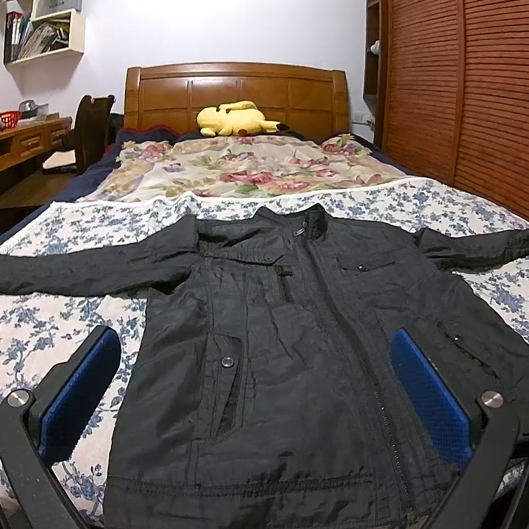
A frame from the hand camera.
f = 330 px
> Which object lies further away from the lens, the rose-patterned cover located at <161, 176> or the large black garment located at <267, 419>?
the rose-patterned cover
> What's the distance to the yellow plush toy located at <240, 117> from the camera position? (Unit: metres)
1.802 metres
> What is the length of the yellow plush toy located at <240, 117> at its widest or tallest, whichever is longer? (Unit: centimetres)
39.4 centimetres
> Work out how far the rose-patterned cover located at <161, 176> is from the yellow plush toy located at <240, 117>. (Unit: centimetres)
81.2 centimetres
